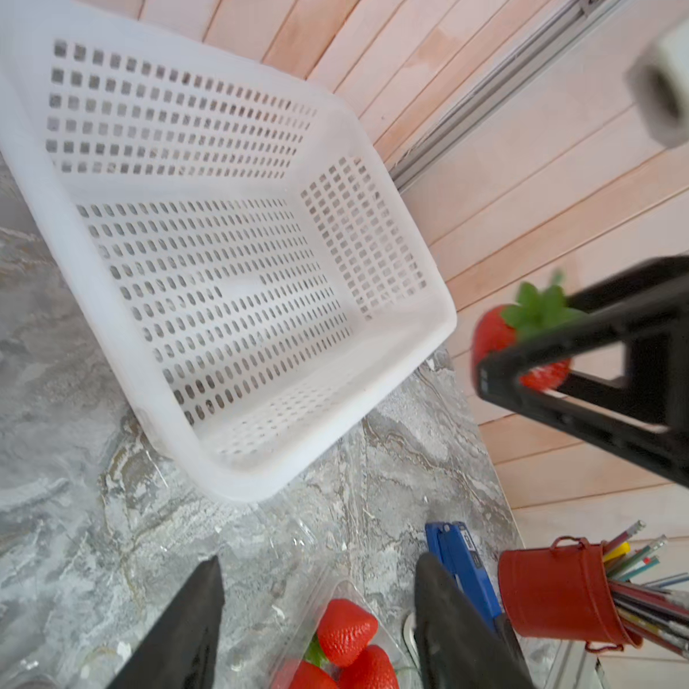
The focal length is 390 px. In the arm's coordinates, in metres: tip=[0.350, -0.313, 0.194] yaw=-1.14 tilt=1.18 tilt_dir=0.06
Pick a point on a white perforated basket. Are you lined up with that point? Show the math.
White perforated basket: pixel (229, 231)
Where the gripper would land if it went straight down: (102, 598)
Gap right in the image ~ 0.031 m
Gap up in the image ~ 0.284 m
Image right, in the arm's axes = (cos(yaw), sin(yaw)) = (cos(-1.14), sin(-1.14)) = (0.418, -0.909)
Image up, in the arm's axes = (-sin(yaw), cos(yaw)) = (0.909, 0.418)
Move = gap right * image right + gap up * image up = 0.031 * (0.418, -0.909) + 0.284 * (0.909, 0.418) = (0.271, 0.091) m
Target = tip + move = (0.350, -0.313) + (0.271, 0.091) = (0.621, -0.222) m
Distance to move = sqrt(0.271**2 + 0.091**2) = 0.286 m
Lined up (within 0.02 m)? 0.286 >= 0.02, so no
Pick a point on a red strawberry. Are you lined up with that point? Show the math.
Red strawberry: pixel (348, 625)
Where the gripper would land if it went straight down: (102, 598)
Gap right in the image ~ 0.155 m
Gap up in the image ~ -0.013 m
Image right, in the arm's axes = (cos(yaw), sin(yaw)) = (cos(-1.14), sin(-1.14)) = (0.418, -0.909)
Image up, in the arm's axes = (-sin(yaw), cos(yaw)) = (0.909, 0.418)
Move = gap right * image right + gap up * image up = 0.155 * (0.418, -0.909) + (-0.013) * (0.909, 0.418) = (0.053, -0.146) m
Target = tip + move = (0.350, -0.313) + (0.053, -0.146) = (0.403, -0.459) m
Distance to move = sqrt(0.053**2 + (-0.146)**2) = 0.155 m
Lined up (within 0.02 m)? 0.155 >= 0.02, so no
